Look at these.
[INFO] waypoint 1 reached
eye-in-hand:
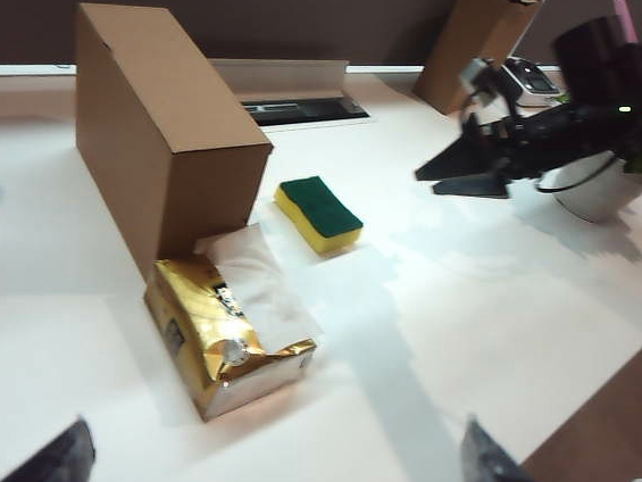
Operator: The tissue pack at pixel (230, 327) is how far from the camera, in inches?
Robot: around 16.9 inches
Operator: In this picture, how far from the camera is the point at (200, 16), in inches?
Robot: around 29.2 inches
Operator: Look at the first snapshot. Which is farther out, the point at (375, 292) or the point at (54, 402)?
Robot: the point at (375, 292)
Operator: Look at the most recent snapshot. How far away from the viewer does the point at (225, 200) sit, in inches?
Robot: around 18.2 inches
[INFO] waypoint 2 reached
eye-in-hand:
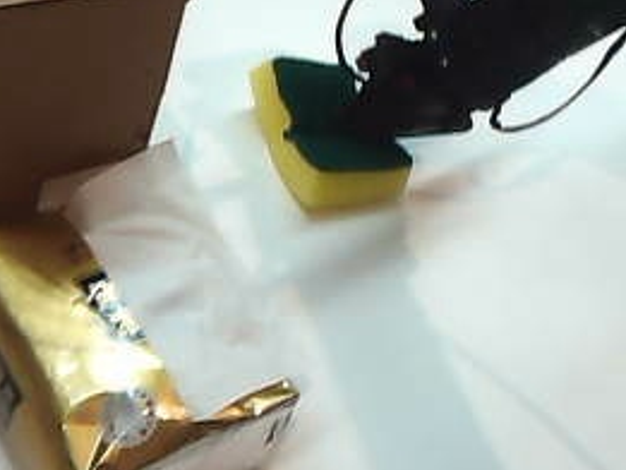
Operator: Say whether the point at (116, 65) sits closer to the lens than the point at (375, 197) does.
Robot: yes
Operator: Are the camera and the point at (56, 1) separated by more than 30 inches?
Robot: no
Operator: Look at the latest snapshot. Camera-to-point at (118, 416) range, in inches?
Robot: around 17.2 inches
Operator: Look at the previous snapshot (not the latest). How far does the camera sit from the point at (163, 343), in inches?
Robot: around 18.5 inches
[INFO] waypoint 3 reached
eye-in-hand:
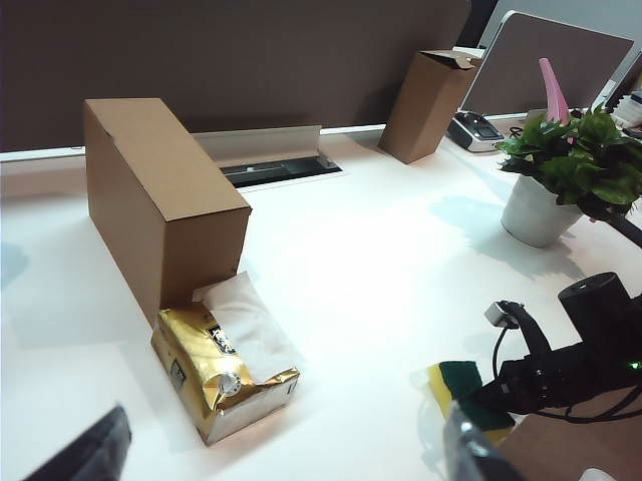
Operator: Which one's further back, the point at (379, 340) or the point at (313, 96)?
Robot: the point at (313, 96)
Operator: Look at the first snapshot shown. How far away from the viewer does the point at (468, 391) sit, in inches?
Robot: around 21.9 inches
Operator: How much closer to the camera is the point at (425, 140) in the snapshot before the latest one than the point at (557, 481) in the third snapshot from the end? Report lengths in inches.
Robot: 30.6 inches
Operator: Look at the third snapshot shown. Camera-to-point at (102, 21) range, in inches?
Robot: around 24.2 inches
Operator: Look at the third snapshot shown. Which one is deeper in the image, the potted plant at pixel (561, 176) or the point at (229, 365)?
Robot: the potted plant at pixel (561, 176)
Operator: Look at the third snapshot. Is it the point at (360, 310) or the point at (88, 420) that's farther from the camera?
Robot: the point at (360, 310)
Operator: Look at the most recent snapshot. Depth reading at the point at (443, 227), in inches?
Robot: around 36.4 inches
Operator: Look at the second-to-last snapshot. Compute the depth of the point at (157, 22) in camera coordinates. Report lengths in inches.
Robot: around 17.9 inches
